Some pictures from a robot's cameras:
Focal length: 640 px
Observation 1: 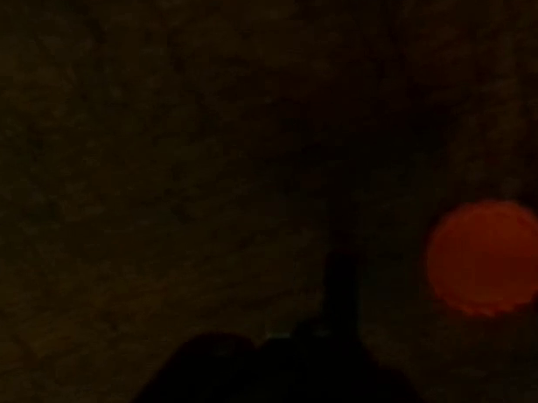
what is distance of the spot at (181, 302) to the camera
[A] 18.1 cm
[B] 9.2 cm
[A]
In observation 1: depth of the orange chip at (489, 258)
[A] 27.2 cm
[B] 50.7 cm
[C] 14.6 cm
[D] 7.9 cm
[C]
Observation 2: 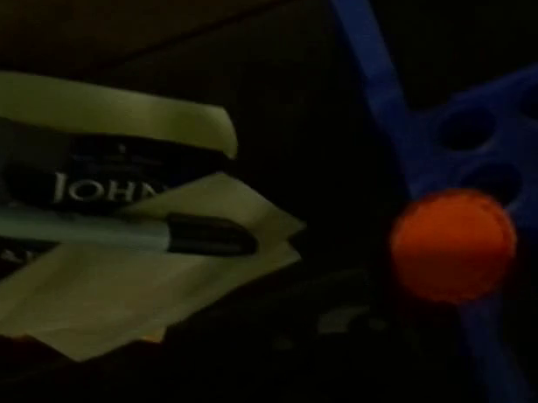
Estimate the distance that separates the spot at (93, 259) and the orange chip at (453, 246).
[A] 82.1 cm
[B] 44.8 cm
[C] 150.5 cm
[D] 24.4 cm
[D]
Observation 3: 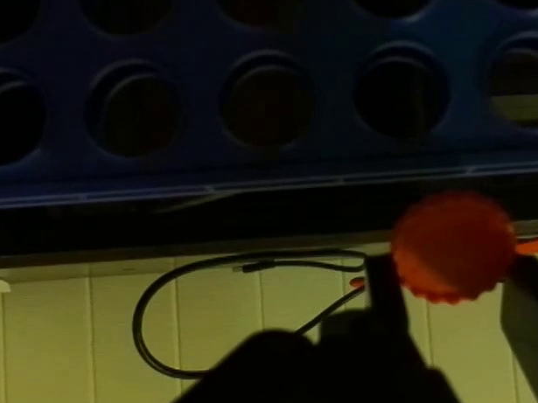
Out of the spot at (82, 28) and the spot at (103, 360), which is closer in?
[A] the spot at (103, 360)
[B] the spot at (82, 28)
[B]
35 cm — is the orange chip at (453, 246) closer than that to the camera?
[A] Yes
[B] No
[A]
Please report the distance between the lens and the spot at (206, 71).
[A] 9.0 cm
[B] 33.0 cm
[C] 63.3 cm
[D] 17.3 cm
[D]
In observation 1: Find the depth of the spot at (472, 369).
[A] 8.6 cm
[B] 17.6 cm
[B]
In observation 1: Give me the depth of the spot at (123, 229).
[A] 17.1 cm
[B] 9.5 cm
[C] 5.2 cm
[A]
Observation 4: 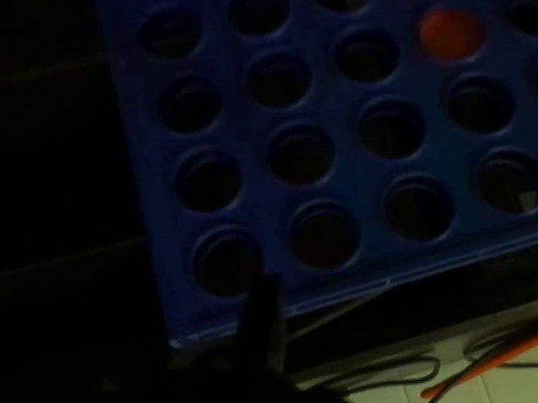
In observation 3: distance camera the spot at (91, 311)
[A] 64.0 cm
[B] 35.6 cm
[A]
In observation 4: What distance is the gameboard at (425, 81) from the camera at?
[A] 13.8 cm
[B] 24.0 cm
[B]
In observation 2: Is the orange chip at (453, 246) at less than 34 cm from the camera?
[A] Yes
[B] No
[A]
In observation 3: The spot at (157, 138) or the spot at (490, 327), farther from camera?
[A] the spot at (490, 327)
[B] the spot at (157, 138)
[A]
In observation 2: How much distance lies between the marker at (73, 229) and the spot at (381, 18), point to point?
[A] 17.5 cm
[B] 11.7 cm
[A]
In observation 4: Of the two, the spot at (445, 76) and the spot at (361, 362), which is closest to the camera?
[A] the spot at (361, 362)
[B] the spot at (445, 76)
[B]
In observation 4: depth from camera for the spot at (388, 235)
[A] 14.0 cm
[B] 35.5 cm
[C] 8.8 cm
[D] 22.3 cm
[D]
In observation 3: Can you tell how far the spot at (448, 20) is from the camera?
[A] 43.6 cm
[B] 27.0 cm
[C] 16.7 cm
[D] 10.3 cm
[C]
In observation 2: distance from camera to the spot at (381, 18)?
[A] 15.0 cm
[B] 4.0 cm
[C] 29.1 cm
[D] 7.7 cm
[C]
